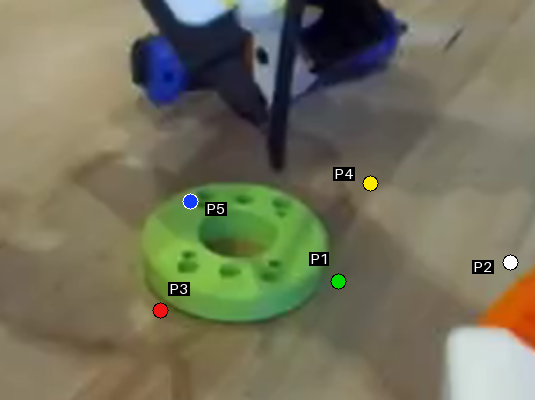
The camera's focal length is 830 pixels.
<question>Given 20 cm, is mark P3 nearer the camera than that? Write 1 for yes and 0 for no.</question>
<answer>0</answer>
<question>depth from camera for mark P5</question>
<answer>43.0 cm.</answer>
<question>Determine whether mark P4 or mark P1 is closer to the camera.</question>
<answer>Mark P1.</answer>
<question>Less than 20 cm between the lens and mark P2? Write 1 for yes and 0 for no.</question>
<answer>0</answer>
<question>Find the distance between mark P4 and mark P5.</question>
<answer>11.5 cm.</answer>
